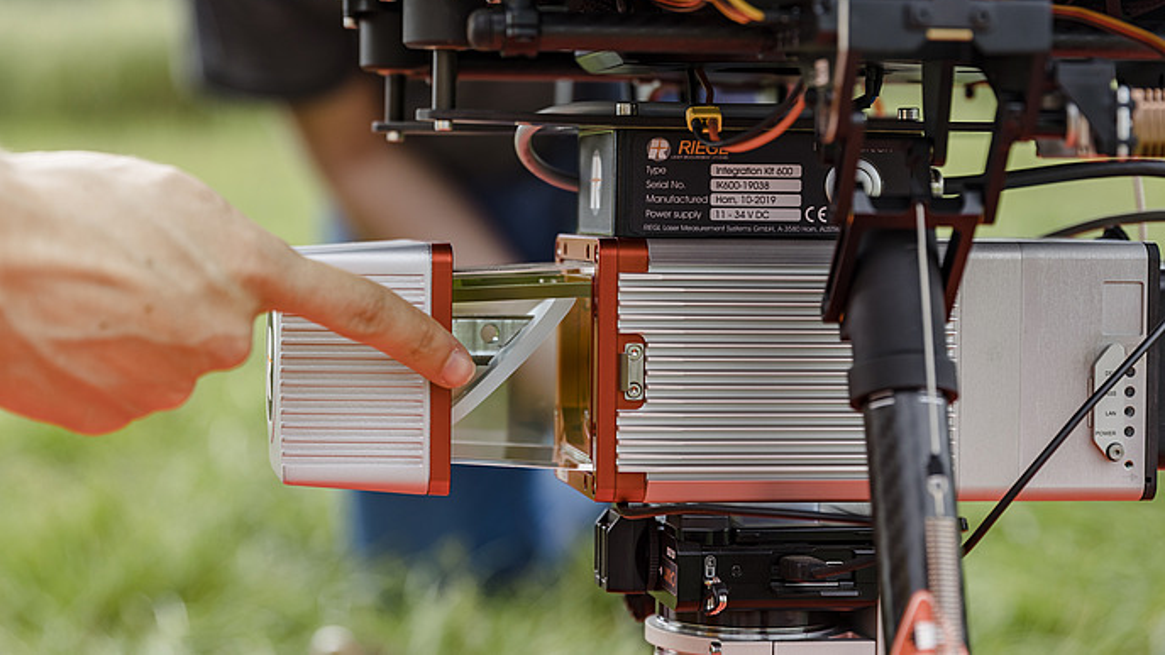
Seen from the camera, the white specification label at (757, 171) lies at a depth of 0.772m.
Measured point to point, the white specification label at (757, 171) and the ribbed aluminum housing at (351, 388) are 0.175m apart.
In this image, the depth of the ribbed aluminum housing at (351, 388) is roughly 0.758m.
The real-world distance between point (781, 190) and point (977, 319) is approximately 0.089m.
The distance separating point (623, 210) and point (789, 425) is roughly 0.102m.
